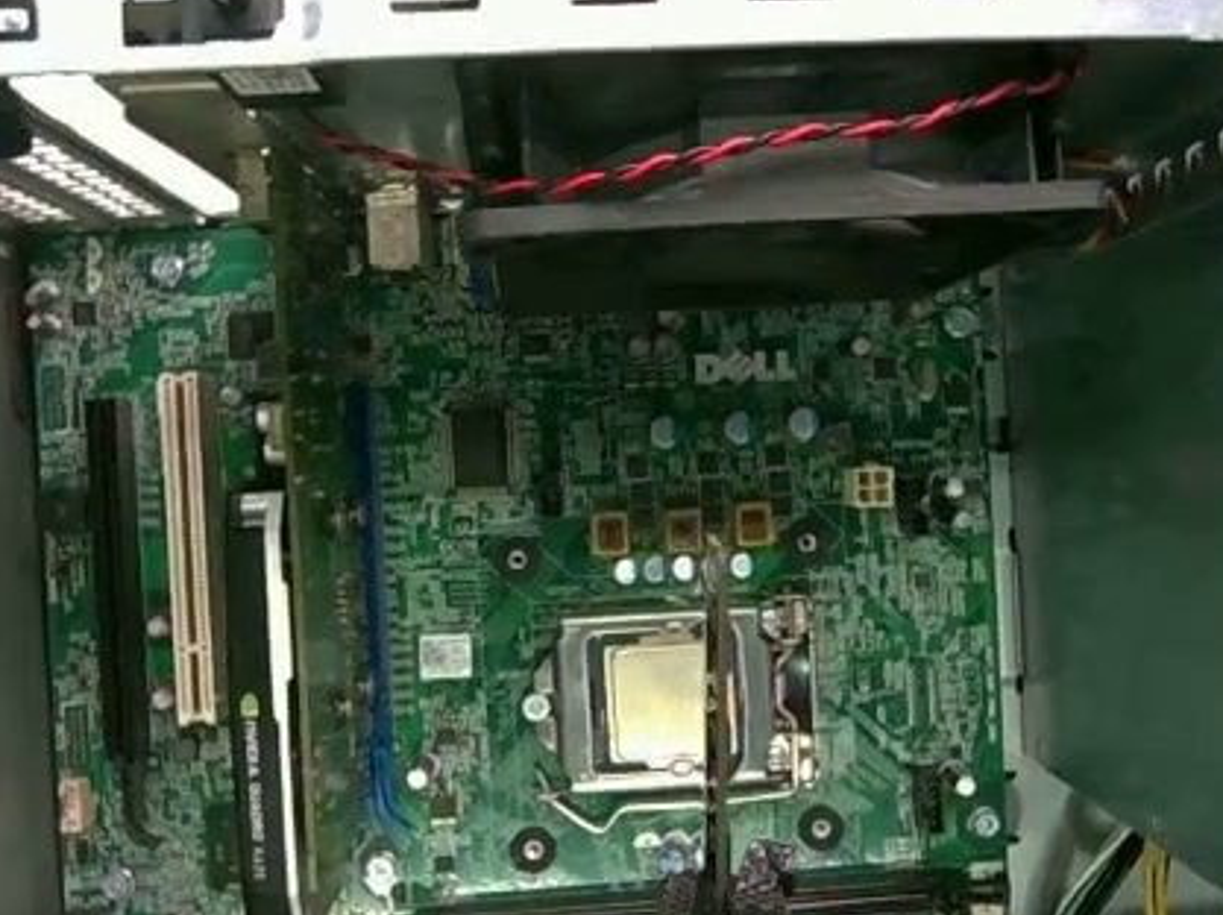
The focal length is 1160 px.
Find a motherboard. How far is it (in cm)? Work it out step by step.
Location: (388, 538)
Endpoints: (51, 660), (992, 637)
Span in the image = √((992 − 51)² + (660 − 637)²) = 941 px
Actual span ≈ 24.1 cm
Depth = focal length × actual span / span in the image = 1160 × 24.1 / 941 = 29.7 cm
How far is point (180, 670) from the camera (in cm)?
27.9
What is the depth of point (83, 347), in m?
0.291
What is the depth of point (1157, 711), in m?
0.238
